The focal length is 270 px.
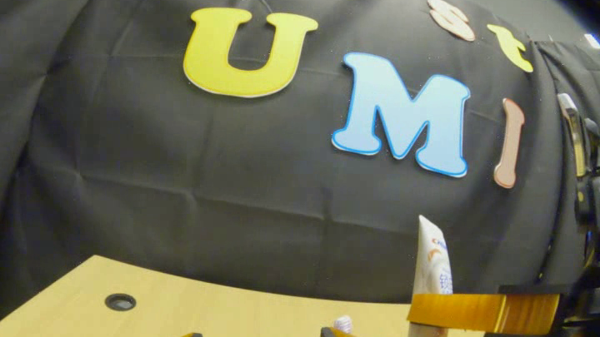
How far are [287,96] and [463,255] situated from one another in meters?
0.74

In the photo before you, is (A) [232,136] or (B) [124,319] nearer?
(B) [124,319]

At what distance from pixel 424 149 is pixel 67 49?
3.860 ft

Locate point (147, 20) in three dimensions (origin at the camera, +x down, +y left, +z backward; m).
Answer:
(-0.563, 0.431, -0.619)

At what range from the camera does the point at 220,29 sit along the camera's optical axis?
2.149ft

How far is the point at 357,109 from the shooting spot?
26.66 inches

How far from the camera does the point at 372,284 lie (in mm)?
654

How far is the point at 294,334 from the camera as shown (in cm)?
37.8

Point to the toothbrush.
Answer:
(342,324)

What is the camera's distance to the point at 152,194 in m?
0.59

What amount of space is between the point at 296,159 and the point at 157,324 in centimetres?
50.6

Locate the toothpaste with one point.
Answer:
(434,273)

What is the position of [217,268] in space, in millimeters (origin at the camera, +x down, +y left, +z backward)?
(284, 204, -604)

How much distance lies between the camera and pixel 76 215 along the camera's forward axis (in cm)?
54.2

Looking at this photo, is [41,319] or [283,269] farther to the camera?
[283,269]

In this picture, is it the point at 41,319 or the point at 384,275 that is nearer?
the point at 41,319

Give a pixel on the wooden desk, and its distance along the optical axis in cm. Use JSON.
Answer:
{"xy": [237, 324], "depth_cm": 37.1}

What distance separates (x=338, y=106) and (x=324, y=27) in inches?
11.53

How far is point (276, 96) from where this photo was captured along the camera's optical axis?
2.170ft

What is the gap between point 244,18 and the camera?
0.66m
